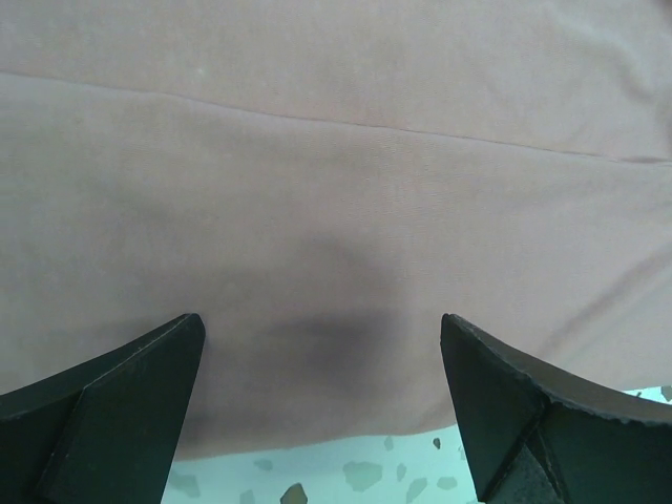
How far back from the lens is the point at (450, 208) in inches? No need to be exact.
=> 7 inches.
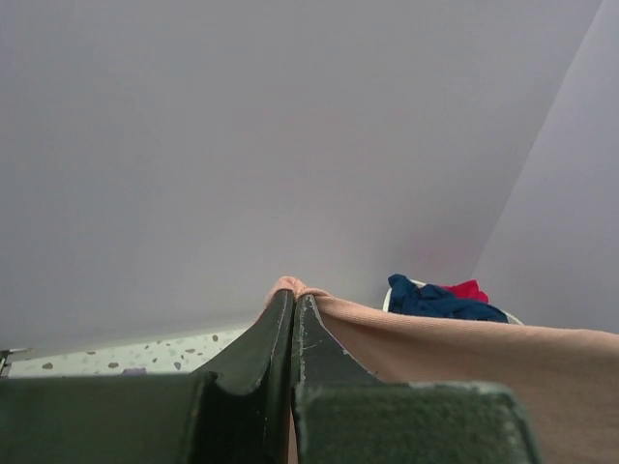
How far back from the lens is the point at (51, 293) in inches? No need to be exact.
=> 28 inches.
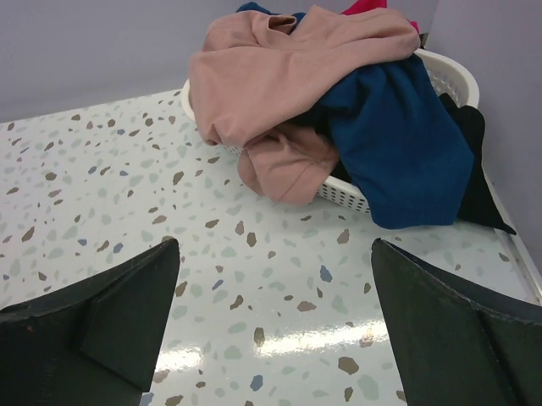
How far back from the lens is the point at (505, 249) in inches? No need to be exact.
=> 15 inches.
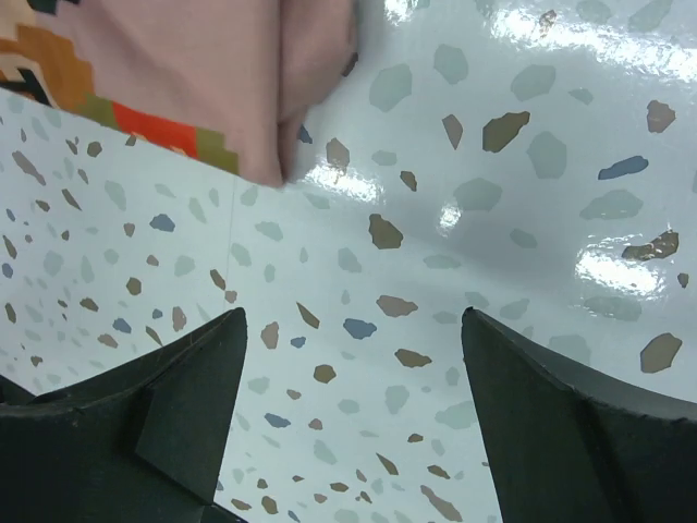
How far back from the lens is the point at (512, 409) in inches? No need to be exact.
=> 4 inches.
